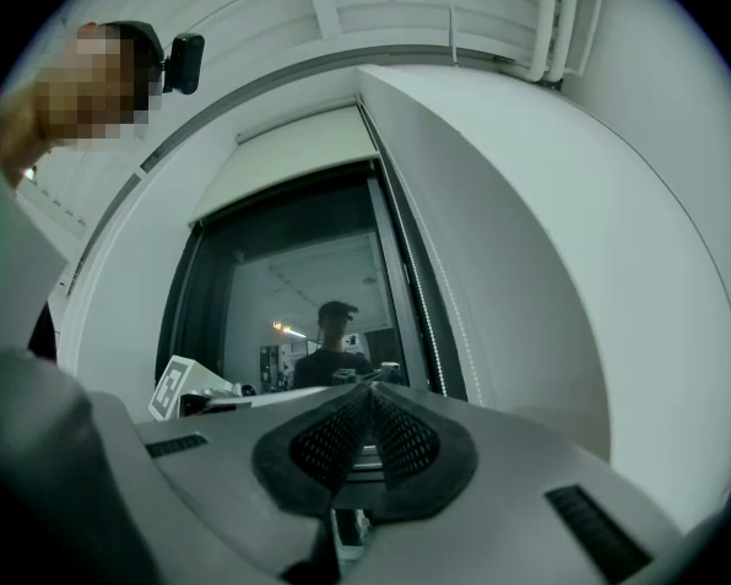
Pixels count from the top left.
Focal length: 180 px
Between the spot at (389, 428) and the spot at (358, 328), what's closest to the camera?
The spot at (389, 428).

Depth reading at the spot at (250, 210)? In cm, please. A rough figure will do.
60cm.

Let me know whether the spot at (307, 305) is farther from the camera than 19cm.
Yep.

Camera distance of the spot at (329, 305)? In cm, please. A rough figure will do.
41cm.

